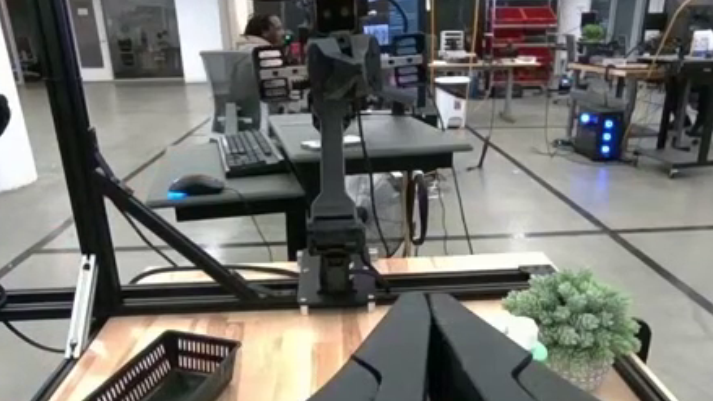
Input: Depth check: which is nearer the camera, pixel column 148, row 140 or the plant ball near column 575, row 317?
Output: The plant ball near column 575, row 317.
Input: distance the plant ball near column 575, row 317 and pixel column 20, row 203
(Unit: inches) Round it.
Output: 161 inches.
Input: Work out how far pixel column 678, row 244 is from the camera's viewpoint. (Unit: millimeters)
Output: 3136 millimeters.
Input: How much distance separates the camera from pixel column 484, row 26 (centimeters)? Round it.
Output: 557 centimeters.
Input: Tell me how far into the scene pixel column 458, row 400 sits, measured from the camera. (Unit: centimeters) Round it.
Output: 8 centimeters.
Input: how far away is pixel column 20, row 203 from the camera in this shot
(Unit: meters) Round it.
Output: 3.75 meters.
